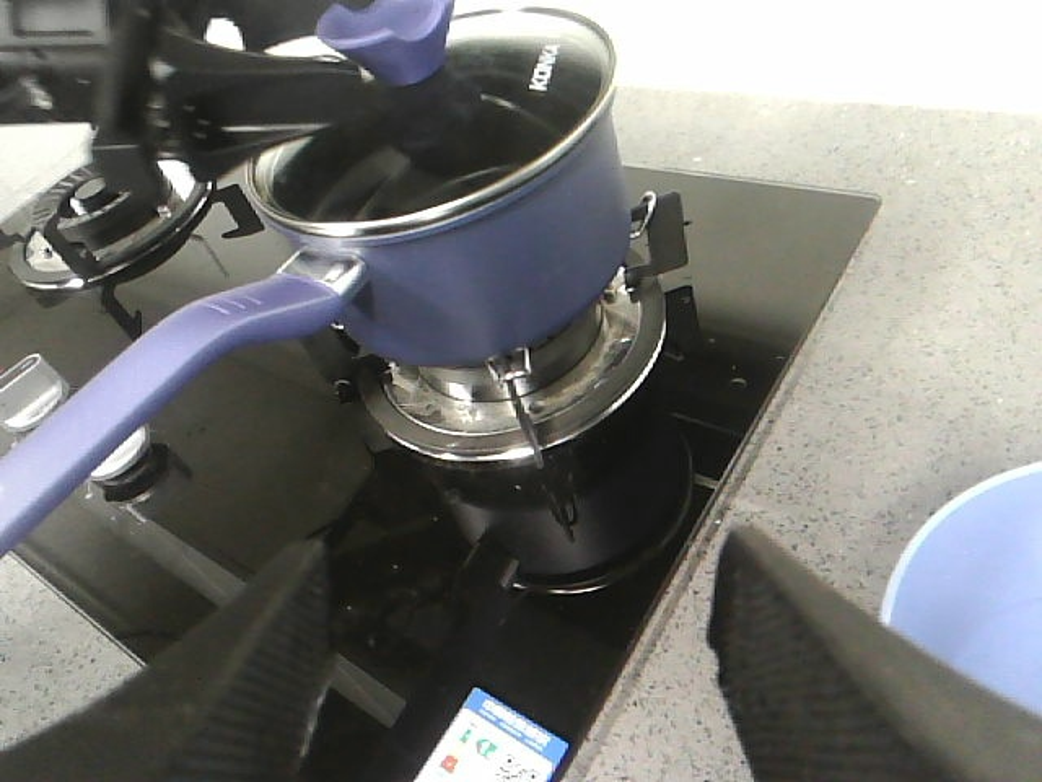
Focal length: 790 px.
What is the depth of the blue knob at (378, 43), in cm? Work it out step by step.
Real span ≈ 4.7 cm
Edge pixels: (326, 43), (445, 43)
Apparent span = 445 − 326 = 119 px
Distance = focal length × real span ÷ apparent span = 790 × 4.7 ÷ 119 = 31.2 cm
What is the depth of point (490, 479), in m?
0.395
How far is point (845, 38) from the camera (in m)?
0.517
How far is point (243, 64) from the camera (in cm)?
27.7
